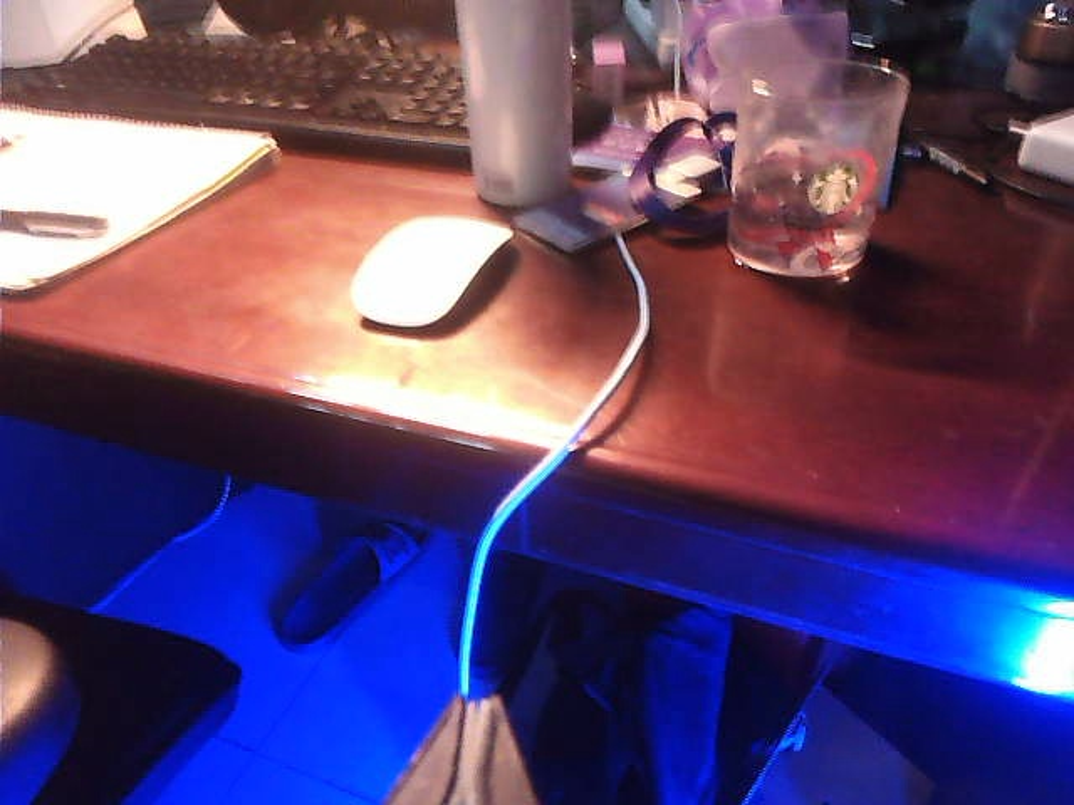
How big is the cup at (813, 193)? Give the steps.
Actual size ≈ 10.8 cm
Edge pixels: (805, 276), (827, 60)
Apparent size = √((827 − 805)² + (276 − 60)²) = 217 px
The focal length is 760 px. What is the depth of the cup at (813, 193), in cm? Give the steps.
Distance = focal length × actual size / apparent size = 760 × 10.8 / 217 = 37.8 cm
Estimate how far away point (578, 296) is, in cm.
39.1
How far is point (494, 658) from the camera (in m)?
0.985
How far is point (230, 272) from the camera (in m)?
0.421
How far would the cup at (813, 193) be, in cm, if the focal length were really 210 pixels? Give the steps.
Distance = focal length × actual size / apparent size = 210 × 10.8 / 217 = 10.5 cm
